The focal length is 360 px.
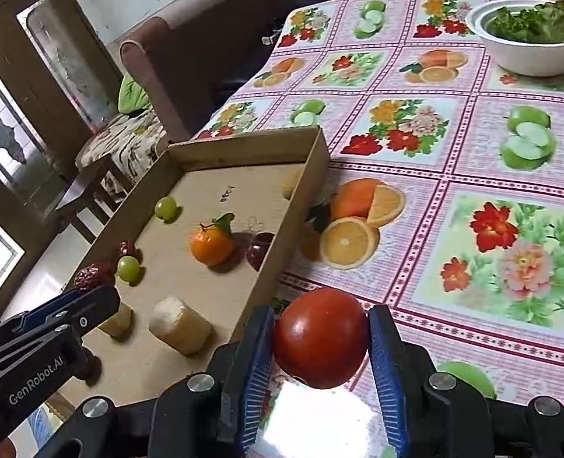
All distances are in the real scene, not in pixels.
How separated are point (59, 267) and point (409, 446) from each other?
2833 millimetres

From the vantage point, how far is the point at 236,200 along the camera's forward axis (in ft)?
1.11

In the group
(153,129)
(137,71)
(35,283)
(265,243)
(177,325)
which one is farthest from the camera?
(35,283)

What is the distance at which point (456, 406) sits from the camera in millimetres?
65

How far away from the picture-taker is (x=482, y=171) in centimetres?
24.2

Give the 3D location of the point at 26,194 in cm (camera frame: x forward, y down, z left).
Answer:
(248.5, -27.7, 219.1)

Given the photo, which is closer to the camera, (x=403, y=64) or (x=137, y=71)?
(x=403, y=64)

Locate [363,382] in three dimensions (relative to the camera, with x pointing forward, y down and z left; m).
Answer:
(0.182, 0.085, -0.043)

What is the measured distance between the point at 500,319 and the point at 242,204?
0.778ft

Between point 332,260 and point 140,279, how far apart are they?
0.18 m

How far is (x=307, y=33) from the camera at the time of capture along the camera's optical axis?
21.16 inches

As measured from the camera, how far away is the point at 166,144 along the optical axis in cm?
159.3

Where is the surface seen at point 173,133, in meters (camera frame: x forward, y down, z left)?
(1.517, -0.420, 0.491)

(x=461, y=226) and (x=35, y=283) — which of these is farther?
(x=35, y=283)

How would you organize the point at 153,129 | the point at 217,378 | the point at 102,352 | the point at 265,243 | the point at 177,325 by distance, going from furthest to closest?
the point at 153,129, the point at 102,352, the point at 265,243, the point at 177,325, the point at 217,378

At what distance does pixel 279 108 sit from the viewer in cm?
44.2

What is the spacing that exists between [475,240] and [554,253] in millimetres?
55

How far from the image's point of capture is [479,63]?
0.34 metres

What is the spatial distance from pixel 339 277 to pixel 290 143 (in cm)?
15.1

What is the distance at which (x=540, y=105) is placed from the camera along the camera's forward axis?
0.25 meters

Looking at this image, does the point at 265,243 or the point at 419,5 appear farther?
the point at 419,5

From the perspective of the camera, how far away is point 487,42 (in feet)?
0.92

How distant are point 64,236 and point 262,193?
291.8 cm
